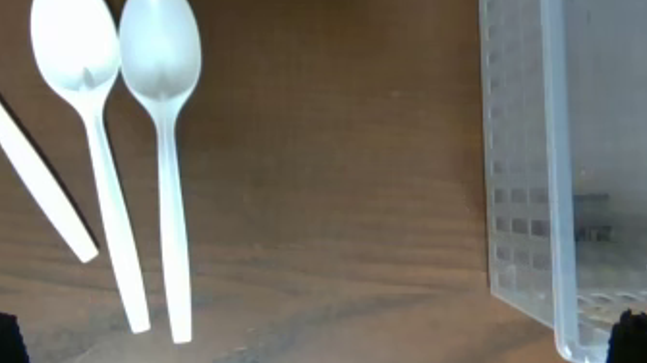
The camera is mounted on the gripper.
[request] On which side of the white utensil at (76, 45), right or left as the camera sees it, should a brace go so it doesn't tip when the gripper pulls it sideways?
[reply] right
[request] Which way, left or right, is the correct direction to pan the camera to centre the white utensil at (76, 45)?
[reply] left
